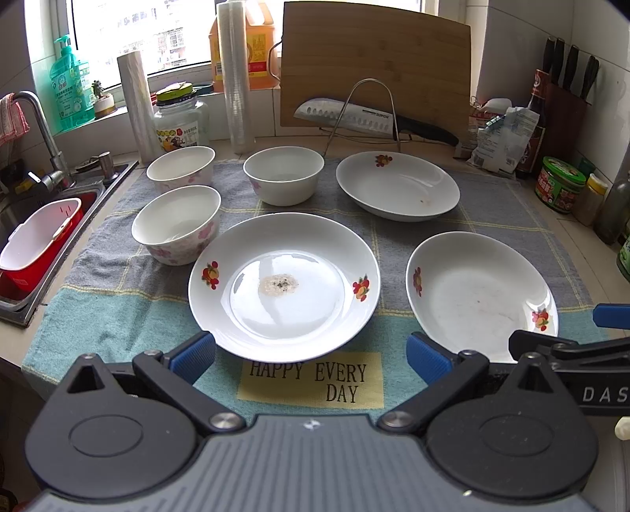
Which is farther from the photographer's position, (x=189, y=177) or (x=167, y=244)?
(x=189, y=177)

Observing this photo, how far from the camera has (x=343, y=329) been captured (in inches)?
9.75

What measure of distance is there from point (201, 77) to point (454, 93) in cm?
55.3

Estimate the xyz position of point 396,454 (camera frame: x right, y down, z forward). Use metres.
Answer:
(0.017, 0.038, 0.048)

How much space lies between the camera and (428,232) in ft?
1.186

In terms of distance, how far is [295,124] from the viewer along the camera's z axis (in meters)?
0.481

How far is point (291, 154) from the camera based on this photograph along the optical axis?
42.1cm

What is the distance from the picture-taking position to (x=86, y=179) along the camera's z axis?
0.532 m

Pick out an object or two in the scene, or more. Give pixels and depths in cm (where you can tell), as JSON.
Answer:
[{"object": "towel", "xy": [118, 299], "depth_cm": 28.7}, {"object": "sink", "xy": [22, 210]}, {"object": "wire rack", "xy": [340, 115]}]

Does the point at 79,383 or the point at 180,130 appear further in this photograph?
the point at 180,130

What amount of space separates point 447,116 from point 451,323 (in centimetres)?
39.7

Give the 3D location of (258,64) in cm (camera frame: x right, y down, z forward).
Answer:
(-10.2, -38.2, 47.2)

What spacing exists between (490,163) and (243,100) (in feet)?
1.587

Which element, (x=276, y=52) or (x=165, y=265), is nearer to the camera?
(x=165, y=265)

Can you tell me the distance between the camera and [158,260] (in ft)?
1.004

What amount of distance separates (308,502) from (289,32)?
56.2 centimetres

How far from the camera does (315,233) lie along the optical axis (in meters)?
0.329

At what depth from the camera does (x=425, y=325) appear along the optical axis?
236 mm
